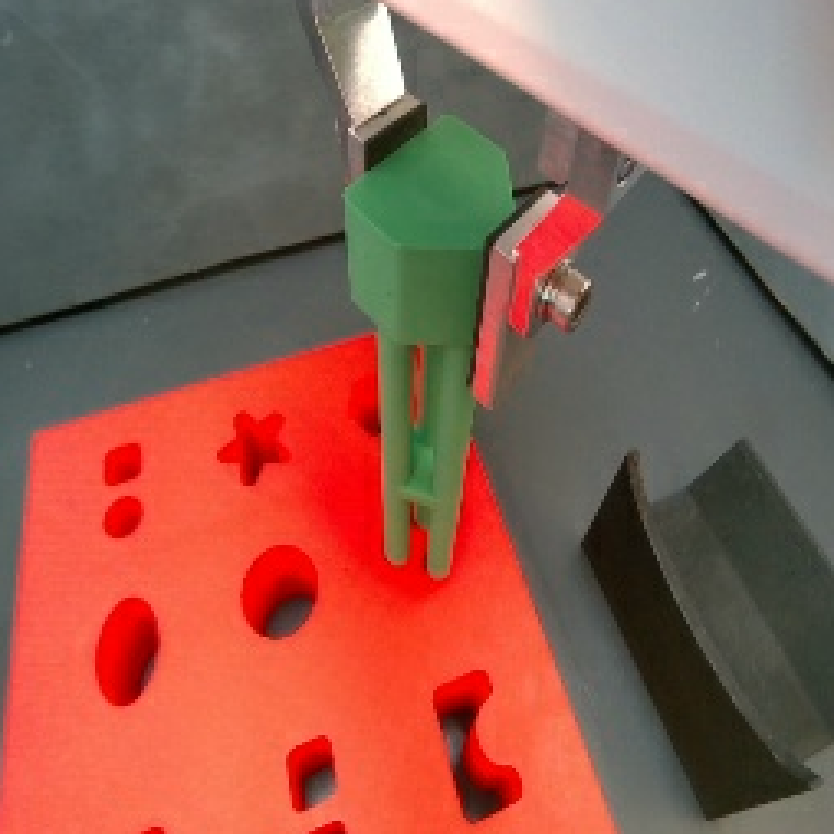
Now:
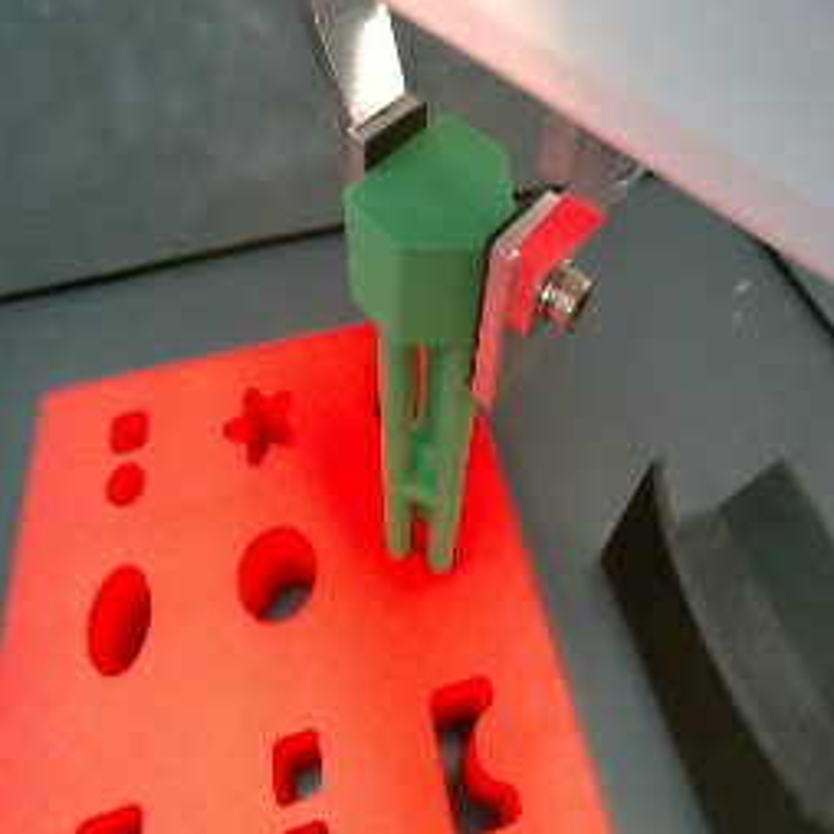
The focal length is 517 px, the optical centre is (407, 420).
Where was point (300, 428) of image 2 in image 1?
[293, 448]
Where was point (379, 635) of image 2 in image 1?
[381, 640]
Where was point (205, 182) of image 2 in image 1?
[179, 206]
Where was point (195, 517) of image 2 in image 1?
[195, 542]
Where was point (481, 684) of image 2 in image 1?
[479, 677]
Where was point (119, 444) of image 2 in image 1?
[114, 477]
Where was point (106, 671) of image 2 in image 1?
[117, 702]
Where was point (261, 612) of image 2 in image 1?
[265, 629]
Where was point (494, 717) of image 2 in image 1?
[493, 706]
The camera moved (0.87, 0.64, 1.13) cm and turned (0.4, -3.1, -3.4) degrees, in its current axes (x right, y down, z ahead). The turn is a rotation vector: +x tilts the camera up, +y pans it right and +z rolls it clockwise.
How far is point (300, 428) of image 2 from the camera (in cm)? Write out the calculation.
Match in image 1: (293, 448)
Lens distortion: small
Corrected for the turn = (293, 448) rotated by (-0.4, 3.1, 3.4) degrees = (320, 445)
Parallax in x = 320 - 300 = 20 px
Pixels from centre = 320 - 407 = -87 px
Depth = (focal length * move right - pixels from centre * move ahead) / parallax = (517 * 0.87 - (-87) * 1.13) / 20 = (449.79 - (-98.31)) / 20 = 548.1 / 20 = 27.4 cm
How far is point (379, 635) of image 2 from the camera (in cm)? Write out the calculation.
Match in image 1: (381, 640)
Lens distortion: small, but non-square pixels can throw off triangulation
Depth ≈ 22.2 cm
